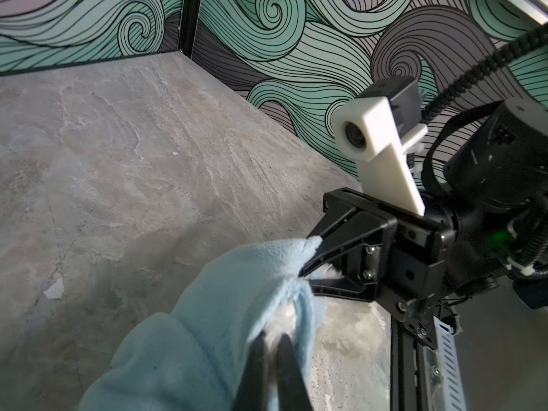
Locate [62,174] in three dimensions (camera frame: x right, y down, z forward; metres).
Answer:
(-0.275, -0.037, 0.292)

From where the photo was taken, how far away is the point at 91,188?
0.298 meters

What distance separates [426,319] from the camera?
1.323 ft

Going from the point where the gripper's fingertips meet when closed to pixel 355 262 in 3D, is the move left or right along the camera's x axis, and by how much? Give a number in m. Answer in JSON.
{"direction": "right", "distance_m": 0.064}

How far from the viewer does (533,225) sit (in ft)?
0.620

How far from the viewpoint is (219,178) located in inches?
16.22

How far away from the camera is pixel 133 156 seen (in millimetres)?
359

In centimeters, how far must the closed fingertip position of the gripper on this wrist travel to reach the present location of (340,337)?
28.2

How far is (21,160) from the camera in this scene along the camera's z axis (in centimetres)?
28.0

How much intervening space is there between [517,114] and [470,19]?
0.484 meters

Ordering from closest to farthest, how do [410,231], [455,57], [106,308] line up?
[410,231] < [106,308] < [455,57]

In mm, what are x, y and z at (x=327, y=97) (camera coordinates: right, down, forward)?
(143, -273, 637)

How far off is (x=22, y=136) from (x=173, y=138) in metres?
0.197

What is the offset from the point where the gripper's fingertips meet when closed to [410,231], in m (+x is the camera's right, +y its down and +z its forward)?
(0.099, -0.036, 0.071)

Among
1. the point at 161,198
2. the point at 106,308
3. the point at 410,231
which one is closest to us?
the point at 410,231

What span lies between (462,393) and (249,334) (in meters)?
0.463

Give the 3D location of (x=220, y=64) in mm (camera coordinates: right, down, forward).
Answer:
(-160, -392, 694)

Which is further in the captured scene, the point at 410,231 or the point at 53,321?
the point at 53,321

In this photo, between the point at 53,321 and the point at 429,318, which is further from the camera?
the point at 429,318

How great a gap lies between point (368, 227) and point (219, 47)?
0.710 metres

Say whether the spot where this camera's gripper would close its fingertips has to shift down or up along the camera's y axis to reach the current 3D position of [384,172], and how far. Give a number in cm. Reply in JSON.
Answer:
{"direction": "up", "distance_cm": 7.5}

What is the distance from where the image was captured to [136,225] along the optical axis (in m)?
0.294

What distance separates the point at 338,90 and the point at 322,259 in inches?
22.64

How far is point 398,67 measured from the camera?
0.552 meters

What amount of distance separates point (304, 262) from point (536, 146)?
16.2cm

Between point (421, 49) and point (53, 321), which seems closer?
point (53, 321)

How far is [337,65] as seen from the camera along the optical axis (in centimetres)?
59.4
